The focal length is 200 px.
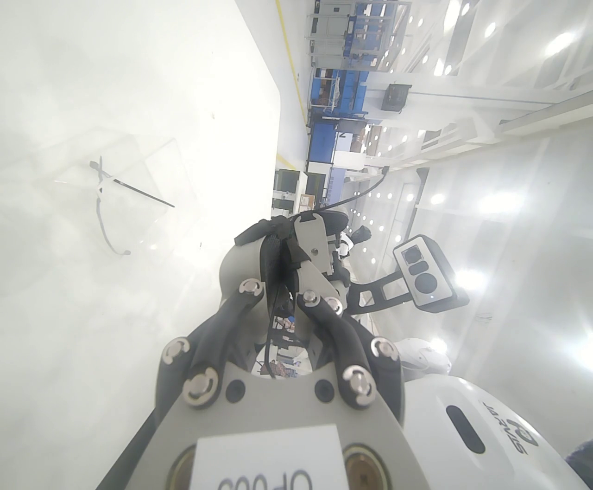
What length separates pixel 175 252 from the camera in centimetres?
29.1

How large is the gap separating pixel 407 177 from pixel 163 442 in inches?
282.48

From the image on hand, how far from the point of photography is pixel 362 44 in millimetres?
3987

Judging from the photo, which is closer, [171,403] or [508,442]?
[171,403]

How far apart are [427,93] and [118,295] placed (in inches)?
241.73

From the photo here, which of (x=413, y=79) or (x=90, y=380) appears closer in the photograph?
(x=90, y=380)

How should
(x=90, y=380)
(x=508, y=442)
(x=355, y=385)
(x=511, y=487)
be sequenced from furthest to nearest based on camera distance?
(x=508, y=442) → (x=511, y=487) → (x=90, y=380) → (x=355, y=385)

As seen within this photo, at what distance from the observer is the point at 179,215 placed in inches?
11.44

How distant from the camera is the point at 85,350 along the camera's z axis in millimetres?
189

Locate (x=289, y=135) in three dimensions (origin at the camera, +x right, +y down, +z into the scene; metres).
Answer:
(0.073, -1.959, 3.760)

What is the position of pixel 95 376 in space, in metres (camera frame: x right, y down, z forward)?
(-0.185, 0.129, 0.201)

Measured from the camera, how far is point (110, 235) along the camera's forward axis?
196 millimetres

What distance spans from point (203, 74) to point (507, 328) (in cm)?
576.4

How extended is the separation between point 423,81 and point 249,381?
6.16m

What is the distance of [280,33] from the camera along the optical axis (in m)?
2.53

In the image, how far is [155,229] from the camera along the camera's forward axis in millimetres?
250

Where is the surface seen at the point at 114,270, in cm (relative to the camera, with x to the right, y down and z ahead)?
(-16.9, 2.6, 20.5)

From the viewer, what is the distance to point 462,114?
4.41 m

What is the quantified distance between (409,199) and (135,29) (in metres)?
6.93

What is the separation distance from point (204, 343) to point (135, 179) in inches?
8.47

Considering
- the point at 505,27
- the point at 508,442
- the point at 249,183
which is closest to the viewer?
the point at 508,442

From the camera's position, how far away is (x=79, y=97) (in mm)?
156

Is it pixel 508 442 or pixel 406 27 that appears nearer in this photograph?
pixel 508 442
